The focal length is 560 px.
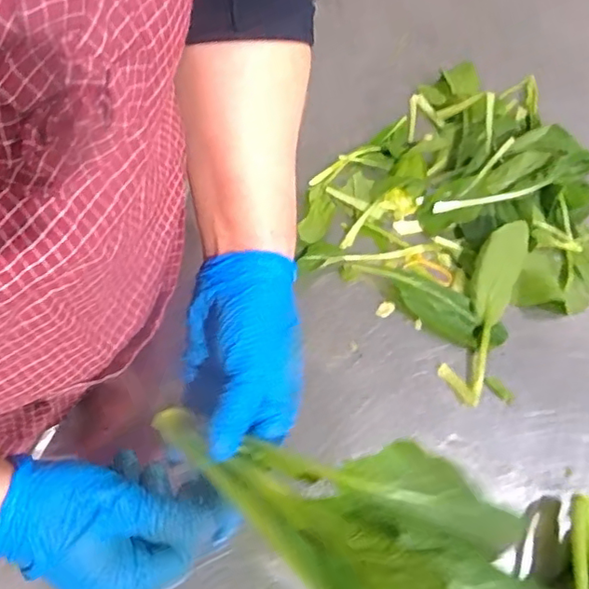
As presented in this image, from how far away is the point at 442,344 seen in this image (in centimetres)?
53.3

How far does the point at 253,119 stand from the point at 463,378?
0.983ft

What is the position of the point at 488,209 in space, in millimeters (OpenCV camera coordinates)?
(175, -86, 588)

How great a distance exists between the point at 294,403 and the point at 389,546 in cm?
9.2

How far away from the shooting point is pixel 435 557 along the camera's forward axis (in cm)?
30.0

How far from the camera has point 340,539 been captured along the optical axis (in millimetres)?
299

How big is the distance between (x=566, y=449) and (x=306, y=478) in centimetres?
26.5

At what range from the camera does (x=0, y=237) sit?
7.18 inches

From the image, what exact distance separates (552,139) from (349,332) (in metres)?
0.29

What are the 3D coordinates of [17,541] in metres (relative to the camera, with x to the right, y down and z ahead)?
(-0.146, 0.128, 0.278)

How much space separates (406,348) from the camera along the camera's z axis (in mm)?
533

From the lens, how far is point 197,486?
1.191 ft

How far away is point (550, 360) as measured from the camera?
543 mm

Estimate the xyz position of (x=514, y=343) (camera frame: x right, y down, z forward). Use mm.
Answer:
(178, 38, 546)

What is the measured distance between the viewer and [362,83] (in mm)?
725

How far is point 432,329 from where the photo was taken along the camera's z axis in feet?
1.77

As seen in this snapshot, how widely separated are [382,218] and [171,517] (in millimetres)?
367
